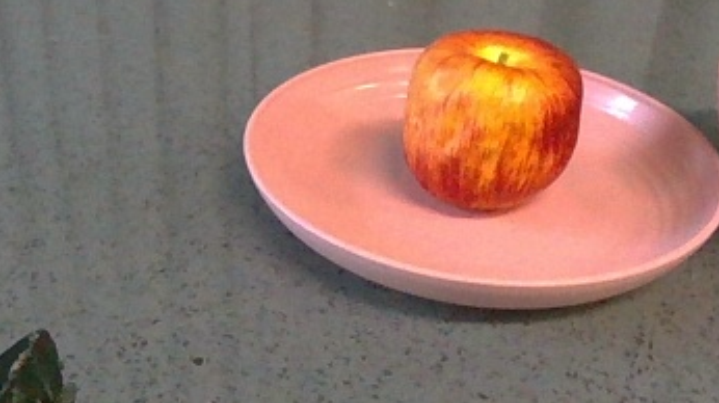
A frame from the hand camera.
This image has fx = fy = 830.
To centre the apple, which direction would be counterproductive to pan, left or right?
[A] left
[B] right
A
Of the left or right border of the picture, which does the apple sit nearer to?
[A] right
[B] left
A
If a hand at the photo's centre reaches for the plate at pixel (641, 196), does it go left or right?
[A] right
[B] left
A
